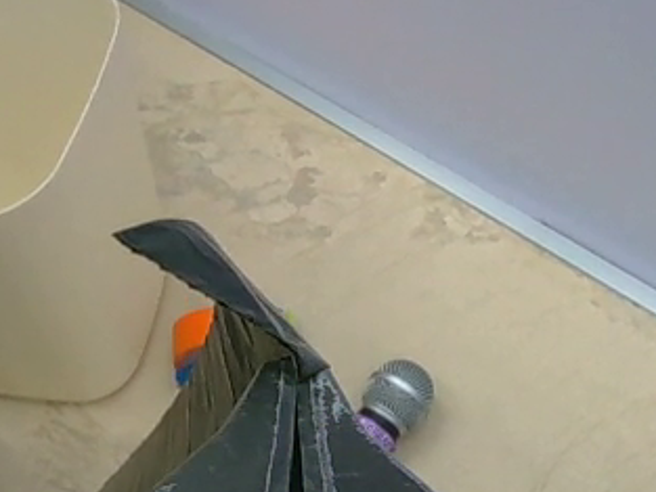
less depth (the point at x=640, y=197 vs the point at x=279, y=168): the point at x=640, y=197
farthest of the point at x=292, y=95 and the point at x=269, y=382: the point at x=292, y=95
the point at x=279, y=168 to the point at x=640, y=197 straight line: 0.318 m
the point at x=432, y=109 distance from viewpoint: 0.756 m
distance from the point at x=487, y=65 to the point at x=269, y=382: 0.588 m
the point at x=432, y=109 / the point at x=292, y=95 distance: 0.154 m
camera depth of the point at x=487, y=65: 0.677 m
